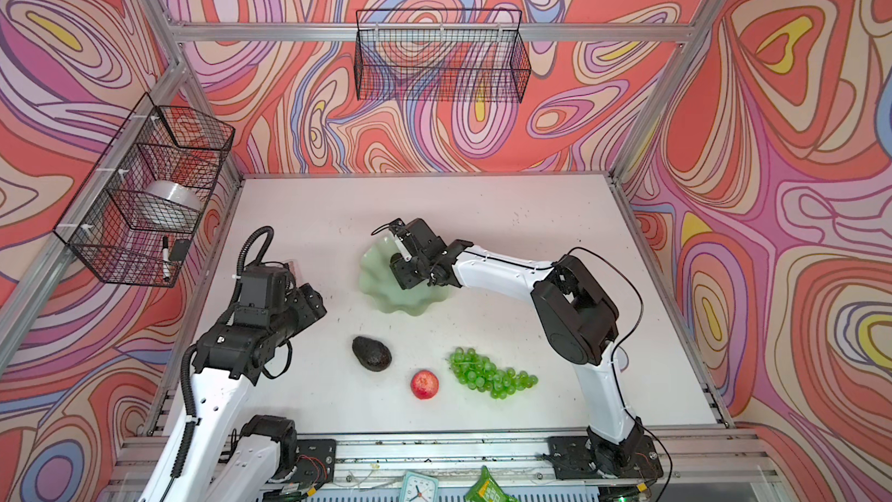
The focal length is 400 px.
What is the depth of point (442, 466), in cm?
74.9
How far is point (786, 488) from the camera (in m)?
0.726
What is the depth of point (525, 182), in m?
1.263
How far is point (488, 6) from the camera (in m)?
0.914
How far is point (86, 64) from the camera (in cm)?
69.4
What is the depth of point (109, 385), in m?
0.741
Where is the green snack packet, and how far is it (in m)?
(485, 487), 0.712 m
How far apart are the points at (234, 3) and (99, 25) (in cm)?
26.5
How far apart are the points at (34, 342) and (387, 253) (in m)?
0.656
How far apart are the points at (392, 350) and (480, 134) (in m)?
0.665
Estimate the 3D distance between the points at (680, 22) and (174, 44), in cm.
116.8
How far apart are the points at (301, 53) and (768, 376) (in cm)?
119.5
